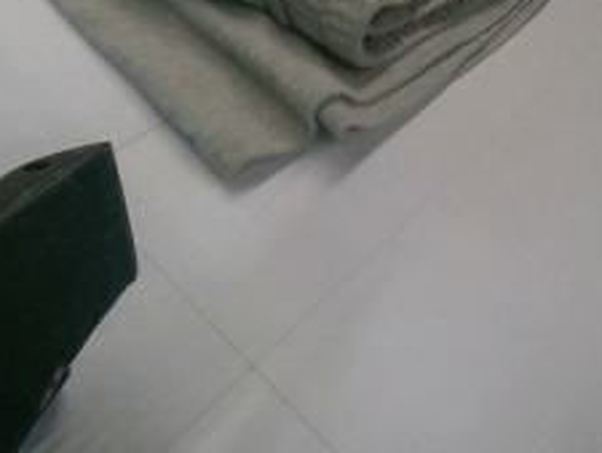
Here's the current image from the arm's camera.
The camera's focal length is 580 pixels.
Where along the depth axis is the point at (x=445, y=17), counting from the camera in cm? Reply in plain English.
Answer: The point at (x=445, y=17) appears at a camera distance of 26.4 centimetres.
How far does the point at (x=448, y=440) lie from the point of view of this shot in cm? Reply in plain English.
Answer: Seen from the camera, the point at (x=448, y=440) lies at a depth of 18.3 centimetres.
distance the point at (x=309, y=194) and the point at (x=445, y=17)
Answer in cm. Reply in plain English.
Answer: The 3D distance between the point at (x=309, y=194) and the point at (x=445, y=17) comes to 11.5 centimetres.
